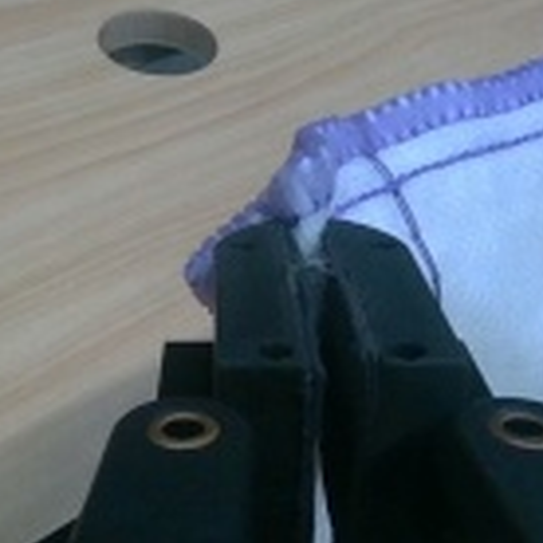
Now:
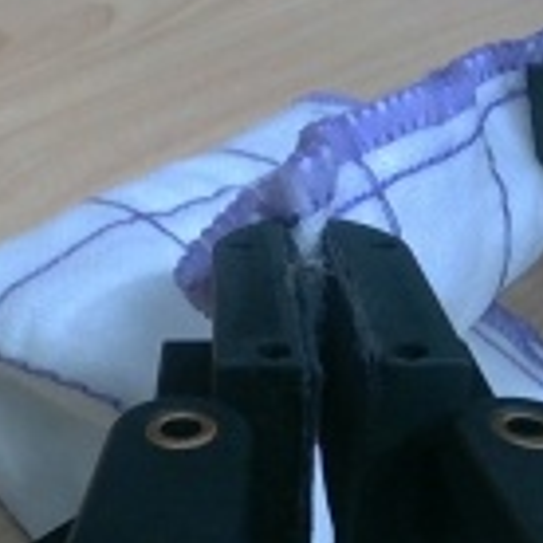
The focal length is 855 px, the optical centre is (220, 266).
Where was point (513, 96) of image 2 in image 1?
moved
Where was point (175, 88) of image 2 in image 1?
hidden
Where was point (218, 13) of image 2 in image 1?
hidden
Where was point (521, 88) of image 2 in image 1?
moved
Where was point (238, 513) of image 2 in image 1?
on the gripper
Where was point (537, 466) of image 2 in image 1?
on the gripper
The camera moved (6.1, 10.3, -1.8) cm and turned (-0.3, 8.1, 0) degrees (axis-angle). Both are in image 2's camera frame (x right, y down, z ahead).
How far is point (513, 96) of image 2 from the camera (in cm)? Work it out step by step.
Same point in image 1: it moved, so can't triangulate
Depth by eye ≈ 16.4 cm
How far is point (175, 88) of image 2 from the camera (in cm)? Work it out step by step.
Same point in image 1: hidden, so can't triangulate
Depth by eye ≈ 26.5 cm
